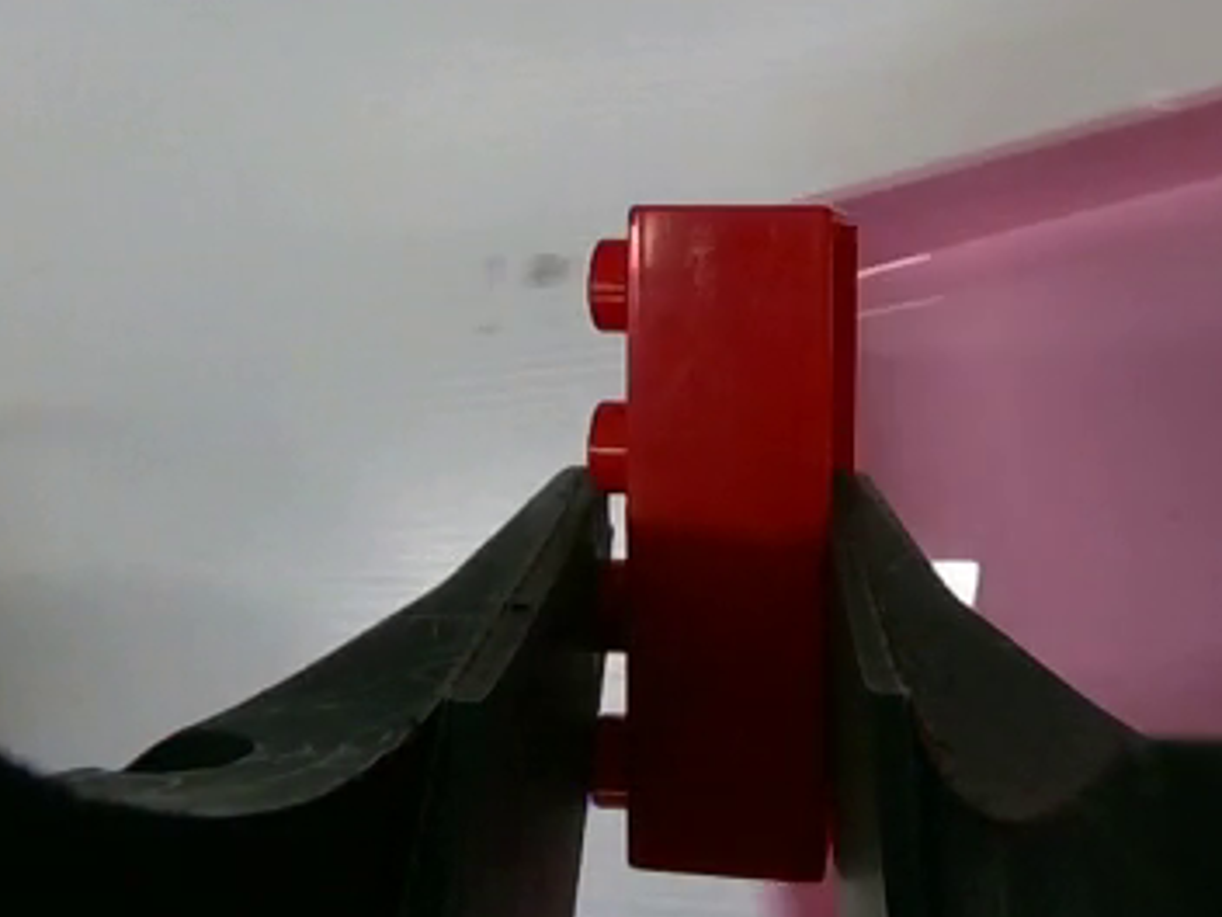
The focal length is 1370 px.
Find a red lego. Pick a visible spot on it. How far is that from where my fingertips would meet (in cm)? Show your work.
Where the fingertips would meet: pixel (713, 502), depth ~ 14.9 cm
Red lego: pixel (737, 415), depth ~ 12.8 cm
Forward = object depth - fingertip depth = 12.8 - 14.9 = -2.1 cm
Right of the fingertips ~ 0.3 cm
Down from the fingertips ~ -1.1 cm
Total distance = sqrt(forward**2 + right**2 + down**2) = sqrt((-2.1)**2 + 0.3**2 + (-1.1)**2) = 2.4 cm
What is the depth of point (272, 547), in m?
0.352
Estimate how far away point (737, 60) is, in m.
0.332
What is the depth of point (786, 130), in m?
0.327
